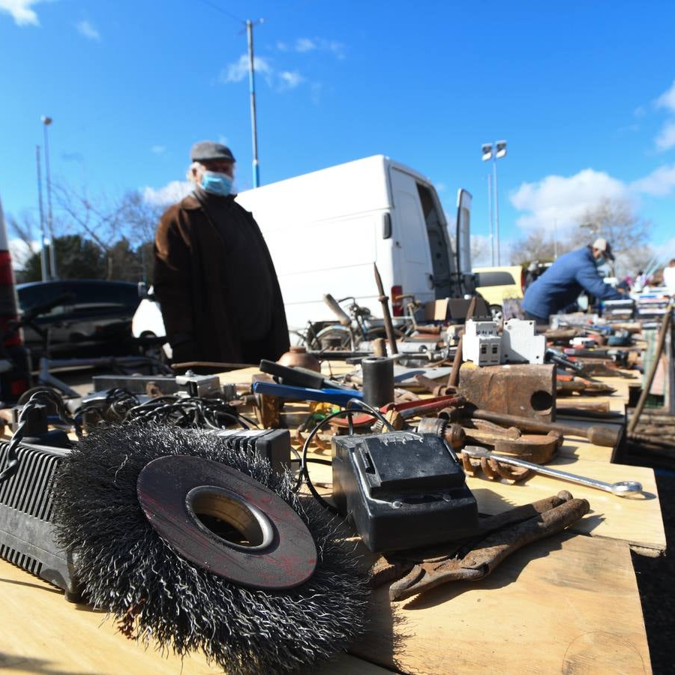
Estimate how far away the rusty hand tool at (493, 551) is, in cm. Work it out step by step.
Opposite edges: (374, 587), (590, 507)
Actual size across the line of sight ≈ 36.6 cm
Size in the image = √((590 − 374)² + (587 − 507)²) = 230 px
Focal length ≈ 480 px
Distance from the camera = focal length × actual size / size in the image = 480 × 36.6 / 230 = 76.4 cm
